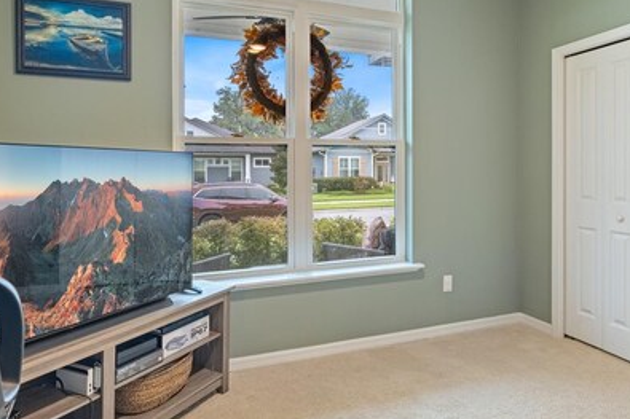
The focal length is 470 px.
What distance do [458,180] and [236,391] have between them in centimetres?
203

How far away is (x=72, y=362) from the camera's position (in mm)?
1790

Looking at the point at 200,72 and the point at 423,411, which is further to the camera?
the point at 200,72

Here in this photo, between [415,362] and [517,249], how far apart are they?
1329 millimetres

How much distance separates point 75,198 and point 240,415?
127 cm

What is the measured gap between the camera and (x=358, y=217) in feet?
10.9

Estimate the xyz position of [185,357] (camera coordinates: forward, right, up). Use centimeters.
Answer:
(241, -62, -71)

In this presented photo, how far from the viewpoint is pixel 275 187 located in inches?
122

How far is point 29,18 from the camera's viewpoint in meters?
2.42

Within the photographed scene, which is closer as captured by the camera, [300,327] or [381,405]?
[381,405]

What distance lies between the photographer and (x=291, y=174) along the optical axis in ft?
10.2

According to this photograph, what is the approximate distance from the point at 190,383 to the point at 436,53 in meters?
2.59

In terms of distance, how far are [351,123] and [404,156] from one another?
0.45 m

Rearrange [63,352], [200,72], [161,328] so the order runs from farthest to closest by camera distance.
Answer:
[200,72] > [161,328] > [63,352]

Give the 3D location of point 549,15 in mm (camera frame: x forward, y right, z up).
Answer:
(3202, 1696, 1404)

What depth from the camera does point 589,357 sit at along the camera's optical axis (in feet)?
9.66

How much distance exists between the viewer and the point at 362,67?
3249 millimetres

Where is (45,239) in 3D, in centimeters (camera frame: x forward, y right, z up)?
(183, -99, -10)

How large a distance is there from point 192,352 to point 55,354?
34.3 inches

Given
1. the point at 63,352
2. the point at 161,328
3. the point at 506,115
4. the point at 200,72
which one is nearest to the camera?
the point at 63,352

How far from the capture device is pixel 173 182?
2.37 meters

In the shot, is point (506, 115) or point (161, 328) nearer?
point (161, 328)

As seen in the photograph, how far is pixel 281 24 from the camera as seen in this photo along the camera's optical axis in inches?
119
